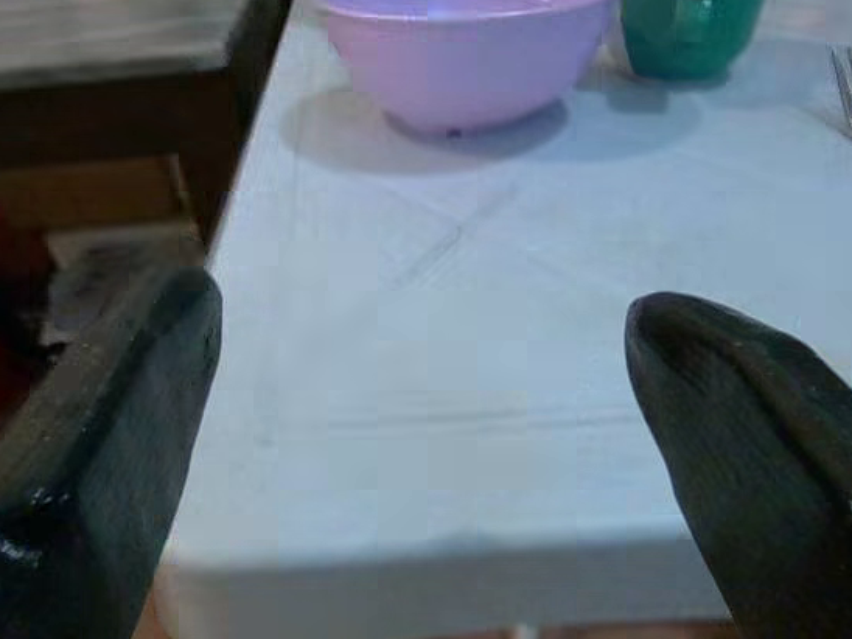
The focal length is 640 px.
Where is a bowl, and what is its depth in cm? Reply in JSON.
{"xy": [465, 33], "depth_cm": 24.7}
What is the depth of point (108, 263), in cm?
103.5
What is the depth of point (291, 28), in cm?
50.4
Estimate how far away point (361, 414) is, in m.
0.17
